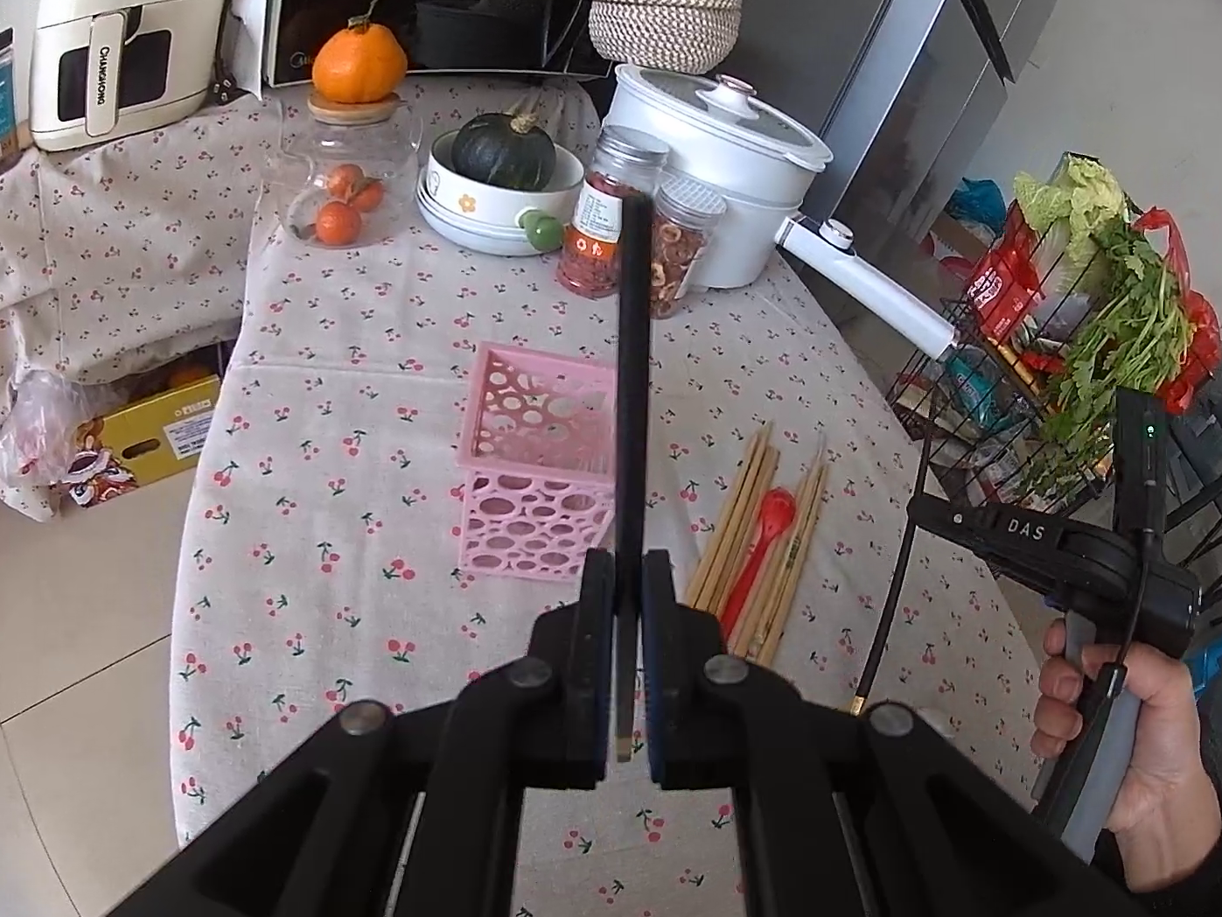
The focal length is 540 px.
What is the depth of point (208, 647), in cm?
19.1
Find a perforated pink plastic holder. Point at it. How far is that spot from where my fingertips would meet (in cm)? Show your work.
Where the fingertips would meet: at (624, 571), depth ≈ 13.1 cm
Perforated pink plastic holder: at (540, 415), depth ≈ 28.2 cm
Ahead = object depth − fingertip depth = 28.2 − 13.1 = 15.1 cm
Right of the fingertips ≈ -4.5 cm
Down from the fingertips ≈ -4.3 cm
Total distance = √(ahead² + right² + down²) = √(15.1² + (-4.5)² + (-4.3)²) = 16.3 cm
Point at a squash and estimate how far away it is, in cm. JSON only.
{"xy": [500, 150], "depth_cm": 41.7}
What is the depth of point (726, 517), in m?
0.350
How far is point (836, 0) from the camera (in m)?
0.513
